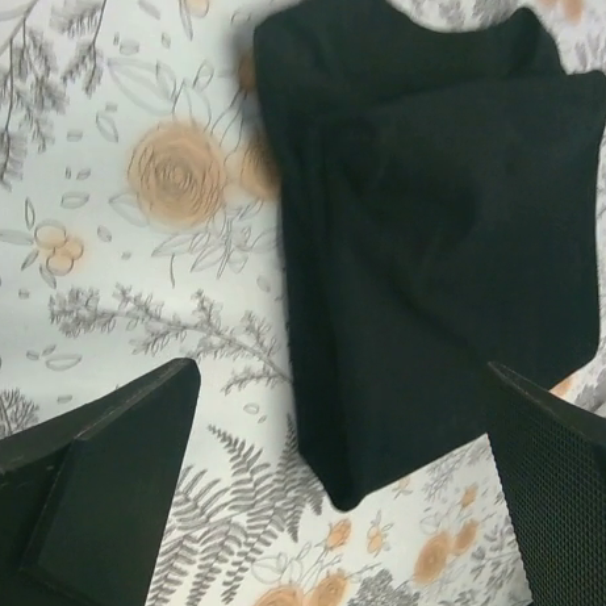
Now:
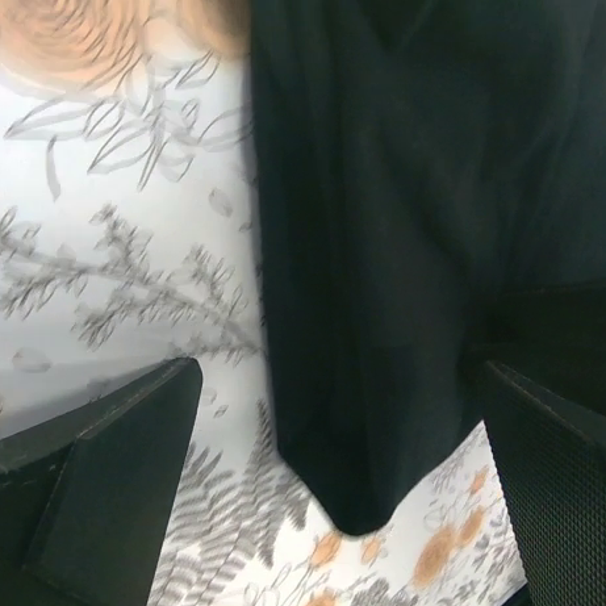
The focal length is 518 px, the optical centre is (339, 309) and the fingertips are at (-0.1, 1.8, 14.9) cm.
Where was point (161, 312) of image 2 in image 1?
[227, 352]
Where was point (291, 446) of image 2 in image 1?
[306, 446]
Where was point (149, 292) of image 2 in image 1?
[220, 339]
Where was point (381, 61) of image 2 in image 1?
[354, 201]
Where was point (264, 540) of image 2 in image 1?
[292, 519]
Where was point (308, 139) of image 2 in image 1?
[316, 245]
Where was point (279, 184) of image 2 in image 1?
[299, 271]
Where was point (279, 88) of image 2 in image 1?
[298, 216]
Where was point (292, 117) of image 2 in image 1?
[306, 232]
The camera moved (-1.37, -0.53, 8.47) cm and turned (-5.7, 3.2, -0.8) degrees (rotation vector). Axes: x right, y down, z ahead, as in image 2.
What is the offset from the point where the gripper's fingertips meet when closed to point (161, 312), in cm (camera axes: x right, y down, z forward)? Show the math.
Match in image 1: (227, 352)
Lens distortion: small
With the camera's turn undone = (227, 352) rotated by (5.7, -3.2, 0.8) degrees = (196, 299)
Shift in x = 196 - 161 = 35 px
Pixels from centre = 196 - 339 = -143 px
Depth = (focal length × move right - pixels from centre × move ahead) / shift = (518 × (-1.37) - (-143) × 8.47) / 35 = (-709.66 - (-1211.21)) / 35 = 501.55 / 35 = 14.3 cm
Right of the camera = (x - centre x) × depth / focal length = (161 - 339) × 14.3 / 518 = -4.9 cm
Down from the camera = (y - centre y) × depth / focal length = (312 - 309) × 14.3 / 518 = 0.1 cm
Offset = (right, down, depth) - fingertips = (-4.9, 0.1, 14.3) - (-0.1, 1.8, 14.9) = (-4.8, -1.7, -0.6) cm
Between the fingers? maybe
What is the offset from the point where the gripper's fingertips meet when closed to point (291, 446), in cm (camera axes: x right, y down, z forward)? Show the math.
Match in image 1: (306, 446)
Lens distortion: small
With the camera's turn undone = (306, 446) rotated by (5.7, -3.2, 0.8) degrees = (276, 392)
Shift in y = 392 - 446 = -54 px
Pixels from centre = 392 - 309 = 83 px
Depth = (focal length × move down - pixels from centre × move ahead) / shift = (518 × (-0.53) - 83 × 8.47) / (-54) = (-274.54 - 703.01) / (-54) = -977.55 / (-54) = 18.1 cm
Right of the camera = (x - centre x) × depth / focal length = (291 - 339) × 18.1 / 518 = -1.7 cm
Down from the camera = (y - centre y) × depth / focal length = (446 - 309) × 18.1 / 518 = 4.8 cm
Offset = (right, down, depth) - fingertips = (-1.7, 4.8, 18.1) - (-0.1, 1.8, 14.9) = (-1.6, 3.0, 3.2) cm
Between the fingers? no
